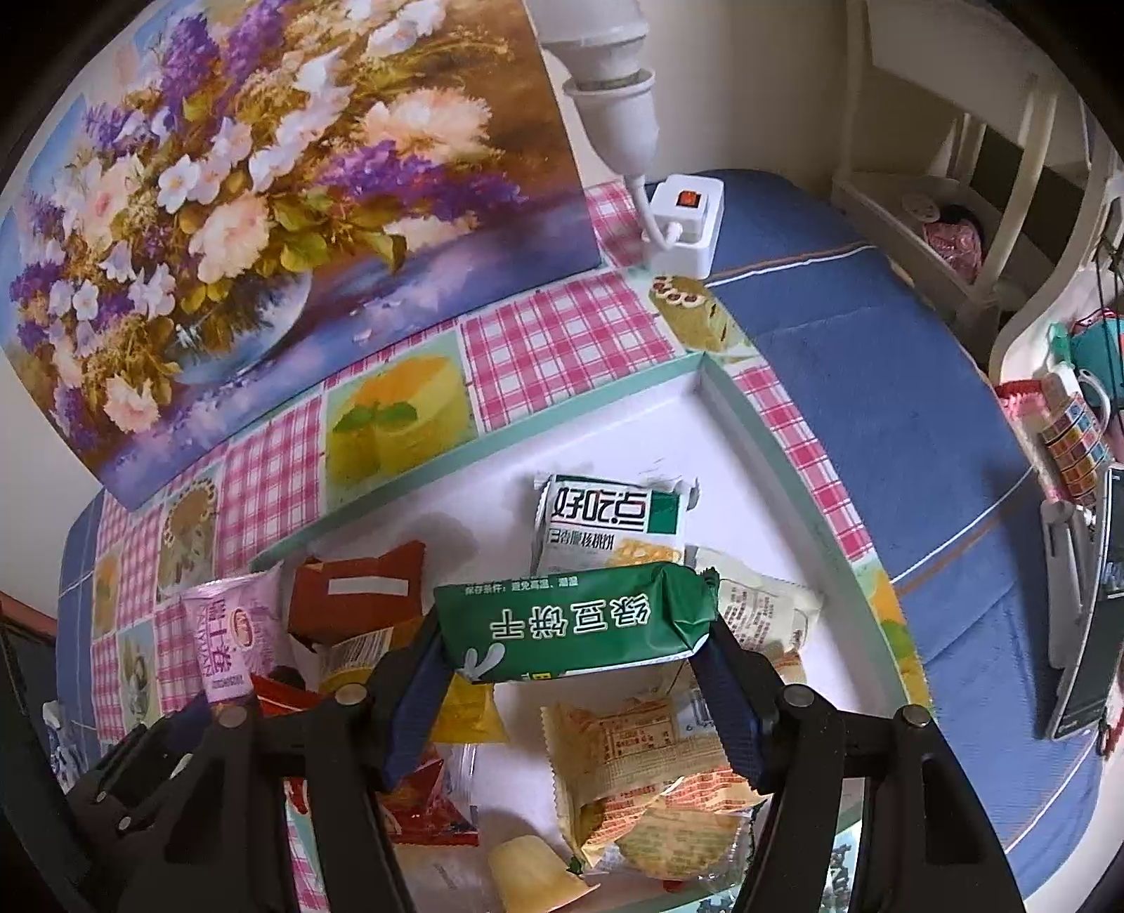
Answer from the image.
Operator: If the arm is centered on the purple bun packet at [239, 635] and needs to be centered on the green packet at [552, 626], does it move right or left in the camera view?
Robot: right
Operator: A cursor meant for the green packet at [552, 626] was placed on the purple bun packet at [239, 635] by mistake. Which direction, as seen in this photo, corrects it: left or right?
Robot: right
